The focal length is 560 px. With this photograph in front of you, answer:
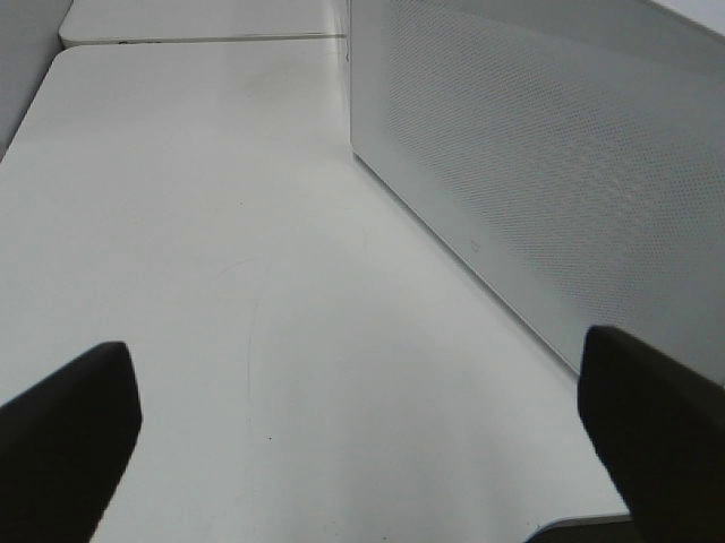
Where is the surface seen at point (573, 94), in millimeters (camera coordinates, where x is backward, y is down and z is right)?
(-290, -79, 110)

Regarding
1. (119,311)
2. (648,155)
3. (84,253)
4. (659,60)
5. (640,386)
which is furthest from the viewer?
(84,253)

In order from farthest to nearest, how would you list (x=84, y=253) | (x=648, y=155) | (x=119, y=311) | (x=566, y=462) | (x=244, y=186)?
(x=244, y=186)
(x=84, y=253)
(x=119, y=311)
(x=566, y=462)
(x=648, y=155)

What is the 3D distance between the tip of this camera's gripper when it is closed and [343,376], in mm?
286

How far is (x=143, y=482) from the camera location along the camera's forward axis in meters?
0.353

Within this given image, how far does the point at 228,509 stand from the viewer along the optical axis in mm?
344

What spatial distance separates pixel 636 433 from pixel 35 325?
437 millimetres

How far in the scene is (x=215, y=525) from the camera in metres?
0.338

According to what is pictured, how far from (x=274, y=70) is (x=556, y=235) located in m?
0.412

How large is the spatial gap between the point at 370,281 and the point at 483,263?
0.090m

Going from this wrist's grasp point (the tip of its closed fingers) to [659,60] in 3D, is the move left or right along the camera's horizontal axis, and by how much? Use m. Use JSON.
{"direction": "right", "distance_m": 0.129}

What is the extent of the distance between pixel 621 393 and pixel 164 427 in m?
0.337

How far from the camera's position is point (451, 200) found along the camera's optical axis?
43.1 cm

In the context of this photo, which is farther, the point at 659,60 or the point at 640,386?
the point at 659,60

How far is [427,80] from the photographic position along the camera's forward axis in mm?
388

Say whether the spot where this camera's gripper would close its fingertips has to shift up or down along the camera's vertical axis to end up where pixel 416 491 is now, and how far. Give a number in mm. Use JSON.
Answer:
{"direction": "down", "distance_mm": 121}

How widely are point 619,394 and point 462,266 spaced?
35.8 cm

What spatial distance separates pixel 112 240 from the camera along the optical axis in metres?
0.477

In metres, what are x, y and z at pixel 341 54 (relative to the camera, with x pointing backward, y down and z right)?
(-0.659, -0.226, -0.022)

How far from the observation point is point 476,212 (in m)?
0.408

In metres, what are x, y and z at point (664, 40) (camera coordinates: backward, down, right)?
(-0.238, -0.087, 0.128)

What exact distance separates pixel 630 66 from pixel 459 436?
0.245 meters

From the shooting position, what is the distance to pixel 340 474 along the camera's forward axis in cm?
35.7

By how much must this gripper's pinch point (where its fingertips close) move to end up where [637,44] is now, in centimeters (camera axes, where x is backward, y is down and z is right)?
(-12.9, -12.1, 12.2)

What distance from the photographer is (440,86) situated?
0.379 m

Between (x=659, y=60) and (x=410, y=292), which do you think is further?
(x=410, y=292)

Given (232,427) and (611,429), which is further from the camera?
(232,427)
